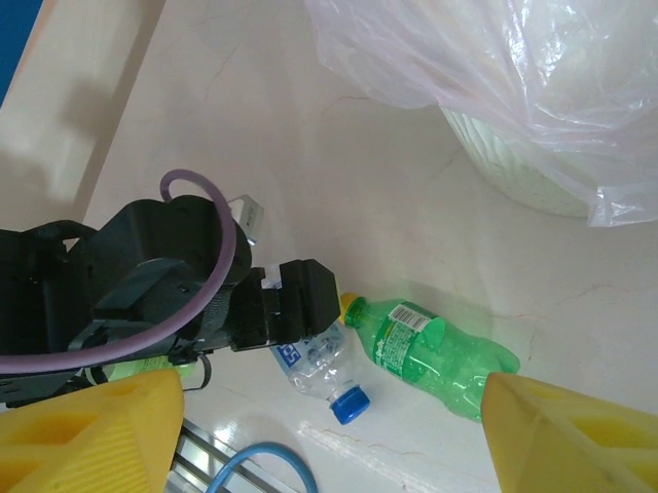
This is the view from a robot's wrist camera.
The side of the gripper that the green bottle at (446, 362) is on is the right.
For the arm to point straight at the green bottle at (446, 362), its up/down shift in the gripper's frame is 0.140 meters down.
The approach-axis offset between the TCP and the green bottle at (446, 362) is 0.162 meters.
